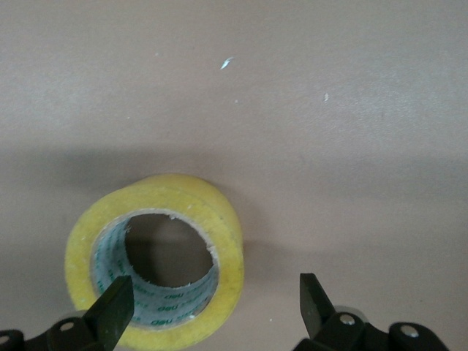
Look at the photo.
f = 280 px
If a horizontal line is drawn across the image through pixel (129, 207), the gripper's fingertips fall below it.
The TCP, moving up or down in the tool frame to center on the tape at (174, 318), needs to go 0.04 meters down.
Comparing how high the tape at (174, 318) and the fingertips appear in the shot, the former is lower.
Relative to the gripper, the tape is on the left.
